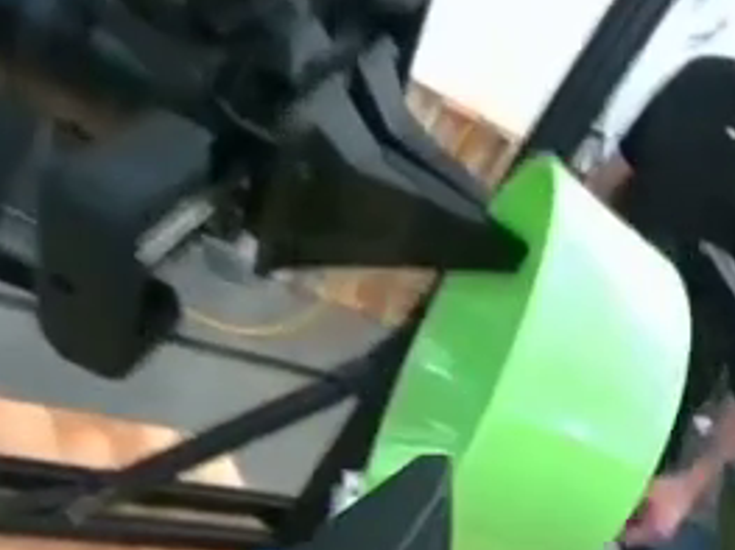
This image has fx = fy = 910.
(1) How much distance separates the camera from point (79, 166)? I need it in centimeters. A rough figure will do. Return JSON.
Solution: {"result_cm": 23}
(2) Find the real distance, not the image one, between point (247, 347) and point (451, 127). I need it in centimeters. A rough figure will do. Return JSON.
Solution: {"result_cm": 124}
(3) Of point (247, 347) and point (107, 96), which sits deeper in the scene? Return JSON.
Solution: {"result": "point (247, 347)"}
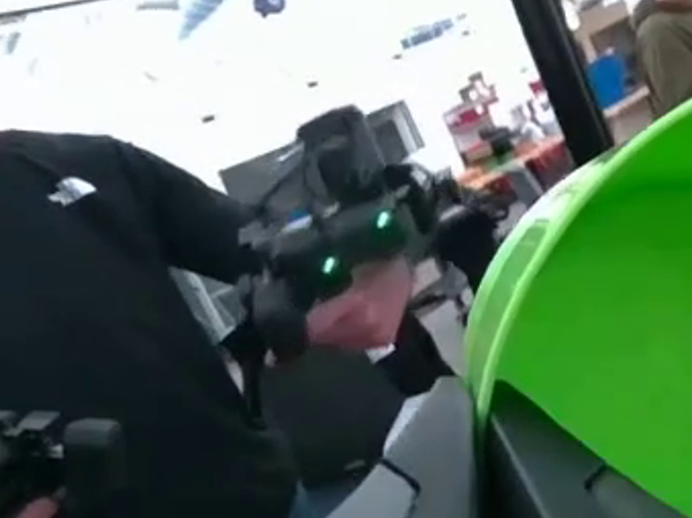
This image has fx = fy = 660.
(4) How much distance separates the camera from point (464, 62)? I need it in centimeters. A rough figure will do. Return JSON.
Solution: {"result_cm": 462}
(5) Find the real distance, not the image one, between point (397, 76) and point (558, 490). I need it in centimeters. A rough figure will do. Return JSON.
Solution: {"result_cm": 468}
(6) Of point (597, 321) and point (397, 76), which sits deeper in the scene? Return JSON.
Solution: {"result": "point (397, 76)"}
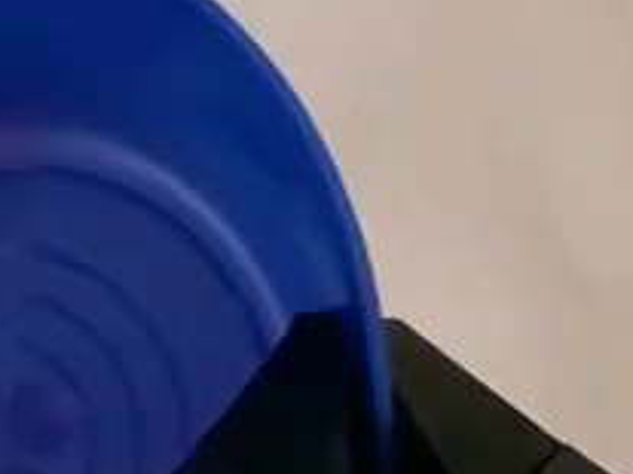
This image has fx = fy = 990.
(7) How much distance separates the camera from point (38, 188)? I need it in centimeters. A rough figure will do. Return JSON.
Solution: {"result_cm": 14}
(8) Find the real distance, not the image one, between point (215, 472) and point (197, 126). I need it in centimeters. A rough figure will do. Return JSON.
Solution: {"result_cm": 7}
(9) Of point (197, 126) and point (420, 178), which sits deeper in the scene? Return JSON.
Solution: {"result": "point (420, 178)"}
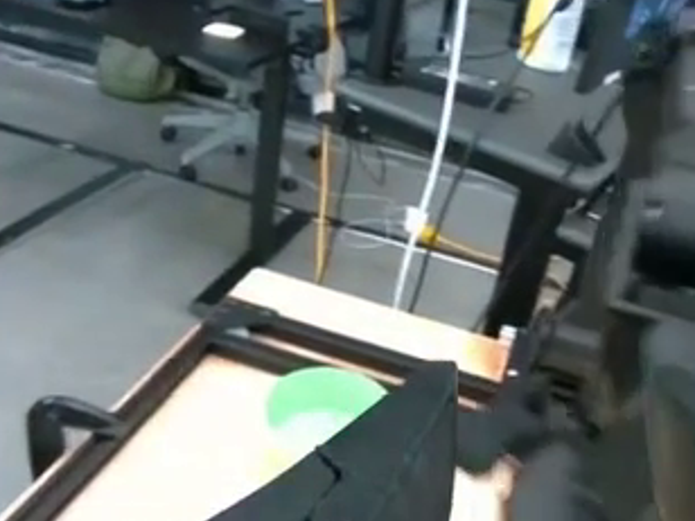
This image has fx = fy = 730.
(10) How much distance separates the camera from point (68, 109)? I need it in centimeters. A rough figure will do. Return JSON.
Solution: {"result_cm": 349}
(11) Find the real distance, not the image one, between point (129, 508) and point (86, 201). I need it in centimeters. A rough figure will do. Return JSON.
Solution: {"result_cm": 235}
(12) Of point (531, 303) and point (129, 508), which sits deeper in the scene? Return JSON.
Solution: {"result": "point (531, 303)"}
